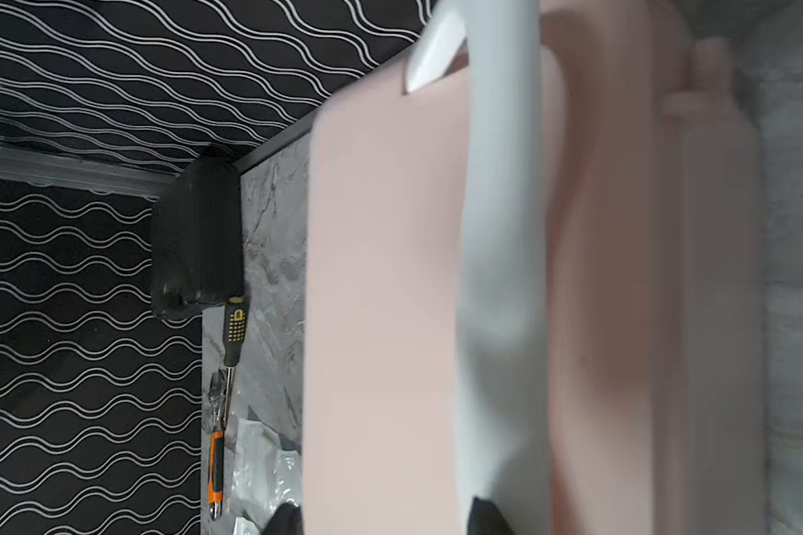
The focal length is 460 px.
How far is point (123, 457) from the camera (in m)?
0.717
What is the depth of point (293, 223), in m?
0.520
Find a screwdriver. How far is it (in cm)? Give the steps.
Pixel: (236, 308)
Edges: (208, 501), (236, 296)
Apparent size = √((236 − 208)² + (501 − 296)²) = 207 px
Actual size ≈ 28.6 cm
Depth = focal length × actual size / apparent size = 460 × 28.6 / 207 = 63.6 cm
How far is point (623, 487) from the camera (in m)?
0.108
